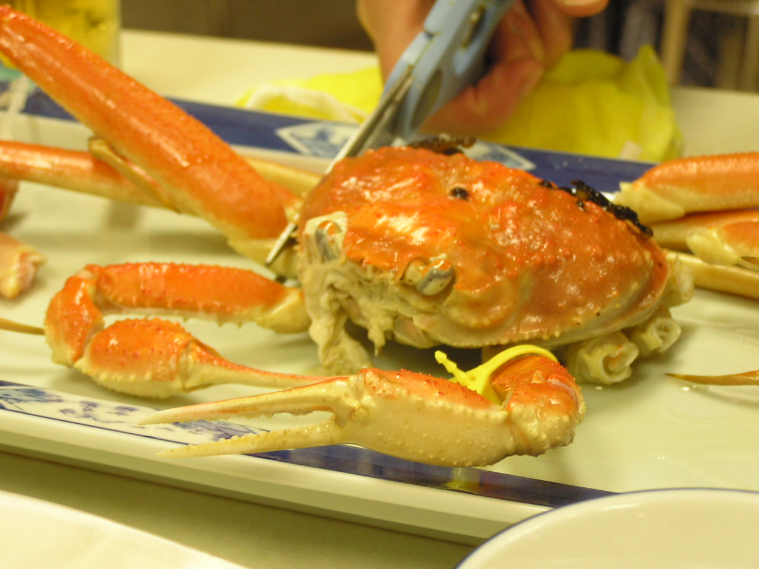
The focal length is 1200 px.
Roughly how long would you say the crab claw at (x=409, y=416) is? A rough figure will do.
around 13 cm

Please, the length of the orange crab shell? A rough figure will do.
around 12 cm

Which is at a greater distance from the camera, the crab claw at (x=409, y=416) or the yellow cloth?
the yellow cloth

